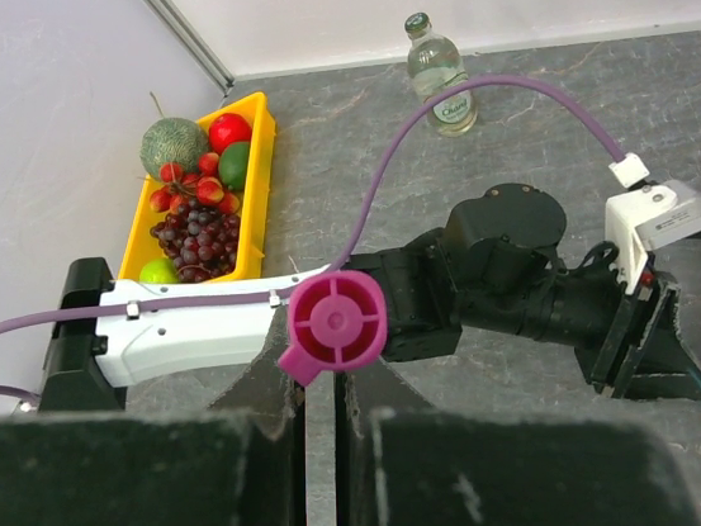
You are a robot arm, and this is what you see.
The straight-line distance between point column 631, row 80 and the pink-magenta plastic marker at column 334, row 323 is 64.1cm.
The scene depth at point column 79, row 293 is 33.8cm.
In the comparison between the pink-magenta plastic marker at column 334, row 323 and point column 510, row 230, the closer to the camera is the pink-magenta plastic marker at column 334, row 323.
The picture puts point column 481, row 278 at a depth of 34.0cm.
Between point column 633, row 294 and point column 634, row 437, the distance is 34.5cm.
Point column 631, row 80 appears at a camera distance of 58.9cm.
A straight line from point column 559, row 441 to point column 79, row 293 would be 36.7cm long.
